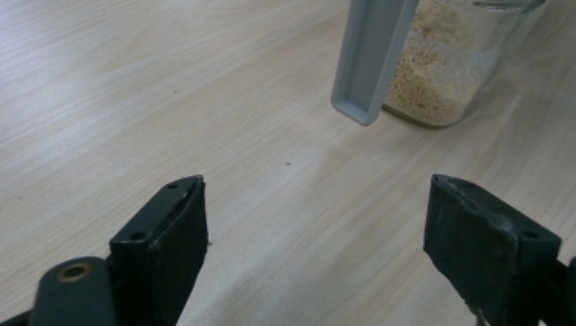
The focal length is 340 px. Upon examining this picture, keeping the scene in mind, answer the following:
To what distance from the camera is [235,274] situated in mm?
129

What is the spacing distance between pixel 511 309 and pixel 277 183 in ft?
0.342

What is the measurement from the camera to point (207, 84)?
0.196m

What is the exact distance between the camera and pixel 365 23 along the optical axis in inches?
4.86

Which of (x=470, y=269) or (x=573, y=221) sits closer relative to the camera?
(x=470, y=269)

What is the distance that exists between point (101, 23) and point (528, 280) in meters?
0.269

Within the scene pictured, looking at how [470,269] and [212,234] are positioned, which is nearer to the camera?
[470,269]

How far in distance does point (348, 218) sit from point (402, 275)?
0.031m

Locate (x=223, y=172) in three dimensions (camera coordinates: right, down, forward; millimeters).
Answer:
(-31, 4, 158)

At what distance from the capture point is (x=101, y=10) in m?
0.242

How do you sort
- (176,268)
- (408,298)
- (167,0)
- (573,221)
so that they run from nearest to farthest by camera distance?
(176,268), (408,298), (573,221), (167,0)

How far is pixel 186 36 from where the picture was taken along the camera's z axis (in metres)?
0.224

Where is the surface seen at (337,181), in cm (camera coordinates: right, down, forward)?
(2.3, 0.9, 15.6)

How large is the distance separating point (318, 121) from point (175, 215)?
11.8 cm

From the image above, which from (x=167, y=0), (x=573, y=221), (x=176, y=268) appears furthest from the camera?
(x=167, y=0)

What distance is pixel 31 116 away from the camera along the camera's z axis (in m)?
0.177

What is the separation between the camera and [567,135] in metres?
0.177

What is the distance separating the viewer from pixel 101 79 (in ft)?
0.644

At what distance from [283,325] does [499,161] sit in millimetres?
130

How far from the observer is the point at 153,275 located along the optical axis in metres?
0.063

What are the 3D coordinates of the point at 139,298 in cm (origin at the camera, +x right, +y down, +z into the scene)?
(-2.9, 2.6, 6.4)

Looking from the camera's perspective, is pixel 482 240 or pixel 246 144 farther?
pixel 246 144
